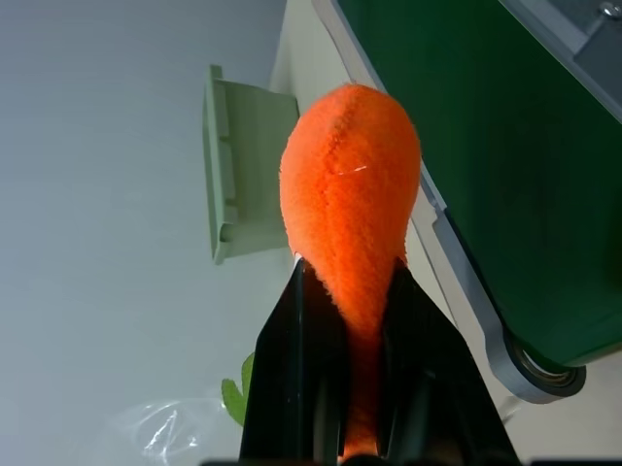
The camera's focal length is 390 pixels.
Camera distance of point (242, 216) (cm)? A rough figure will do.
about 51 cm
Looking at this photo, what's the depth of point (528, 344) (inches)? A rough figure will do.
about 6 in
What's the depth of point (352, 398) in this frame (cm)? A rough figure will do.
about 7 cm
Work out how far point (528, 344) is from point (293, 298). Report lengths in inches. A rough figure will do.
about 5 in
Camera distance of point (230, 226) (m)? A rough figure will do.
about 0.52 m
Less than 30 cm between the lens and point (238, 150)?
no
